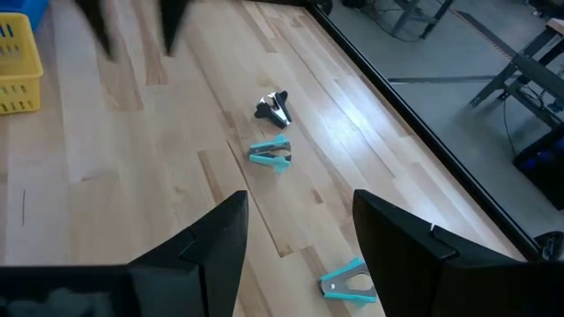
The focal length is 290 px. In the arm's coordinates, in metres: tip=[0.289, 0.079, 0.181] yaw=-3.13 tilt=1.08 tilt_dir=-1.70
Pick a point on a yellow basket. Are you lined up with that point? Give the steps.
Yellow basket: pixel (18, 78)
Going straight down, the gripper lands: below the picture
Offset right in the picture ≈ -0.240 m
Offset up in the picture ≈ 0.180 m
Picture right, in the arm's axes = (cos(yaw), sin(yaw)) = (cos(-3.13), sin(-3.13)) = (-1.000, -0.012)
Picture up, in the arm's axes = (-sin(yaw), cos(yaw)) = (0.012, -1.000)
Move = offset right × picture right + offset up × picture up = -0.240 × (-1.000, -0.012) + 0.180 × (0.012, -1.000) = (0.242, -0.177) m
Target = tip + move = (0.289, 0.079) + (0.242, -0.177) = (0.531, -0.098) m
Length of the move = √(0.242² + (-0.177)²) = 0.300 m
Lined up (within 0.02 m)? 0.300 ≥ 0.02, so no
